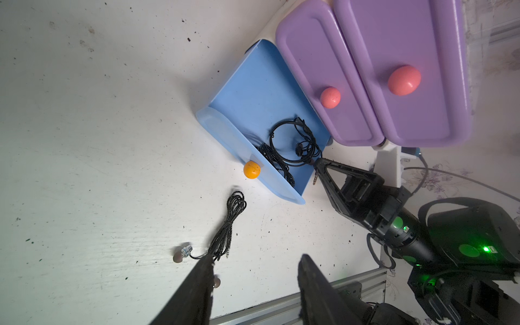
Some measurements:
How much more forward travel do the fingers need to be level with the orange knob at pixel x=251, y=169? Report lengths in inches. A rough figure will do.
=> The orange knob at pixel x=251, y=169: 6 in.
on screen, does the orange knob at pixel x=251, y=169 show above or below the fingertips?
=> In the photo, the orange knob at pixel x=251, y=169 is above the fingertips.
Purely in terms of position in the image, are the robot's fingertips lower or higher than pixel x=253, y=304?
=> In the image, the robot's fingertips appear higher than pixel x=253, y=304.
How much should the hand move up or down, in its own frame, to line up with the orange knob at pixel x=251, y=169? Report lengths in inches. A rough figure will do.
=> Move the gripper 1 in down.
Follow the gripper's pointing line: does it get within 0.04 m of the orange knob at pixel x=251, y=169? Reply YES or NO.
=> YES.
